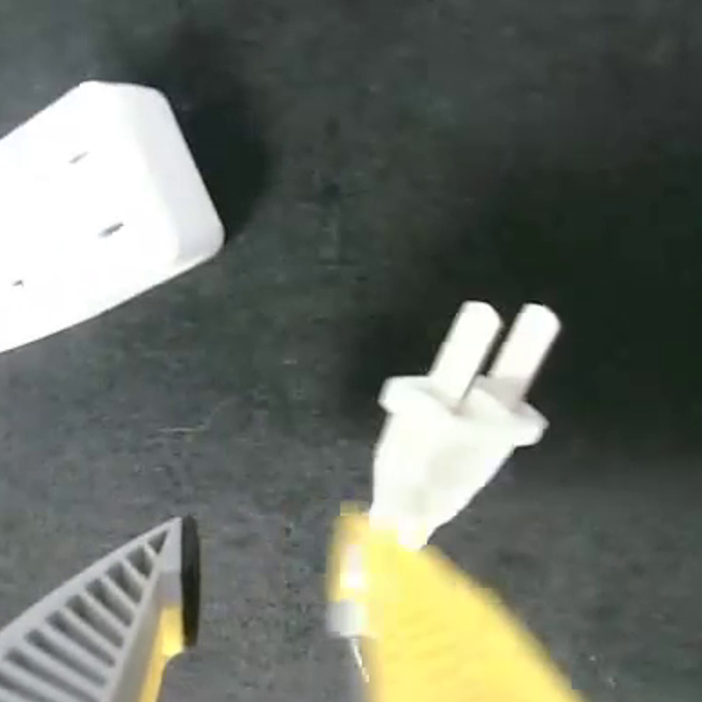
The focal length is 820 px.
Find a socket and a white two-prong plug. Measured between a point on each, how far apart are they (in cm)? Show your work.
Socket: pixel (64, 216), depth ≈ 13.9 cm
White two-prong plug: pixel (462, 431), depth ≈ 12.9 cm
Gap across the image ≈ 7.4 cm
Depth gap = 13.9 − 12.9 = 1.0 cm
Total distance = √(gap across the image² + depth gap²) = √(7.4² + 1.0²) = 7.5 cm
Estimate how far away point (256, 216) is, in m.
0.14
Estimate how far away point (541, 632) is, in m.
0.14
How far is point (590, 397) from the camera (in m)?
0.13
